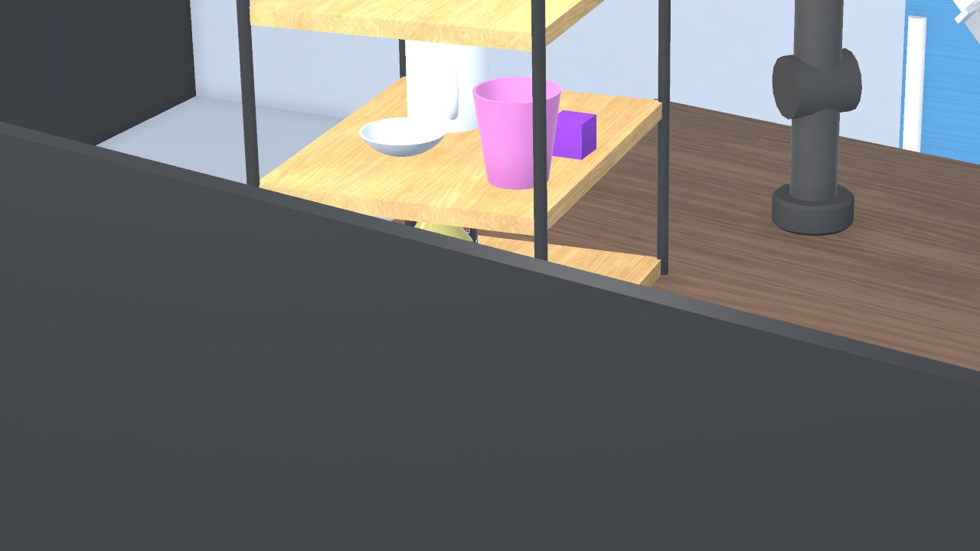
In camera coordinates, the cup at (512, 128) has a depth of 2.34 metres.
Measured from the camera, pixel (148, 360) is 1.93 metres away.
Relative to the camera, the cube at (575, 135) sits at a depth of 2.44 metres.
